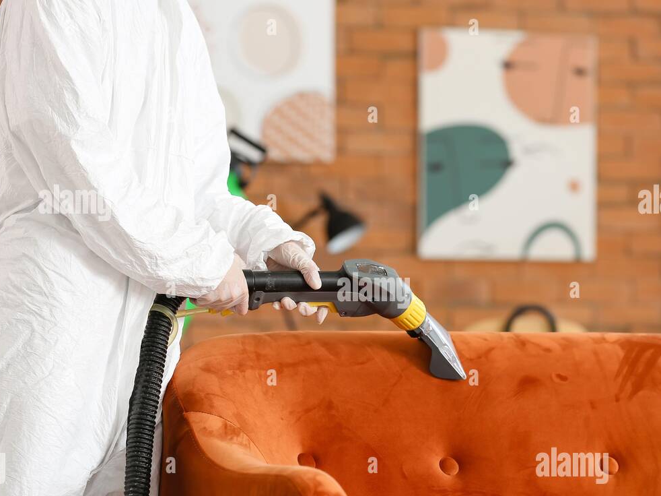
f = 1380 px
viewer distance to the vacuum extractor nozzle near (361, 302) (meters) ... 2.40
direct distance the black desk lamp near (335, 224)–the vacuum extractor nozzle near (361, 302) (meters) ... 2.09
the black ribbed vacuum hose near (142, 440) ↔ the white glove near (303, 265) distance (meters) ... 0.43
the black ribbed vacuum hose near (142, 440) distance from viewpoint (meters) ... 2.24
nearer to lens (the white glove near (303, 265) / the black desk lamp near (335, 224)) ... white glove
